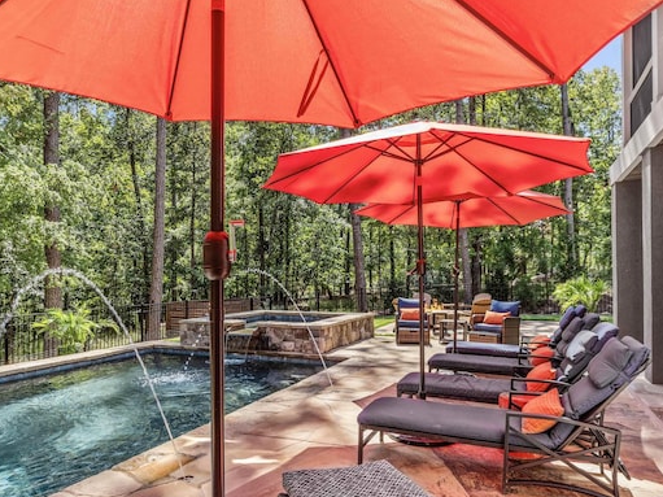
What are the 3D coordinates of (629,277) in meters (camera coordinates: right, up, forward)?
(5.10, -0.49, 8.99)

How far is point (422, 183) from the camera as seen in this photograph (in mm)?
5129

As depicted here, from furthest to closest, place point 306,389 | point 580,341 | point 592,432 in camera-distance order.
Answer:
1. point 306,389
2. point 580,341
3. point 592,432

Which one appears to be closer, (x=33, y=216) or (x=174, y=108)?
(x=174, y=108)

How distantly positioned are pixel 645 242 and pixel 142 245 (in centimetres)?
1831

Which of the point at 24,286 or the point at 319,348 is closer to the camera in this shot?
the point at 319,348

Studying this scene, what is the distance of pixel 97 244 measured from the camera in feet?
62.7

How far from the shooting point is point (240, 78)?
259 centimetres

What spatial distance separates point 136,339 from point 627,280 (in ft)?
40.9

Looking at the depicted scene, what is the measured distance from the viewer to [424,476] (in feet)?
12.4

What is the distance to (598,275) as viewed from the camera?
74.9 ft

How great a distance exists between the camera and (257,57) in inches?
97.6

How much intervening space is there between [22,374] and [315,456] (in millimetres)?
6316

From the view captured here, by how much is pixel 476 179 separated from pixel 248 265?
1867 centimetres

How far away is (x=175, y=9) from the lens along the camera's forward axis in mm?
2170

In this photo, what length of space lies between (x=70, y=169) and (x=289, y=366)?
775 cm

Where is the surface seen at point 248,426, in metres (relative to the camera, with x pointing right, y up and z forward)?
(-0.80, -1.70, 4.93)

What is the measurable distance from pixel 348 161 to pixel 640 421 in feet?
12.9

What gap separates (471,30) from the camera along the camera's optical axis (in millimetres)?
2096

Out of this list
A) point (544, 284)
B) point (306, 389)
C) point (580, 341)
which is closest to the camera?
point (580, 341)

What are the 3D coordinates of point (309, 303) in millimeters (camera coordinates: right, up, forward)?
(-927, -2270, 21519)

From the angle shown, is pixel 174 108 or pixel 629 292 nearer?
pixel 174 108

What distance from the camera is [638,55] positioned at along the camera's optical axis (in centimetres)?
914
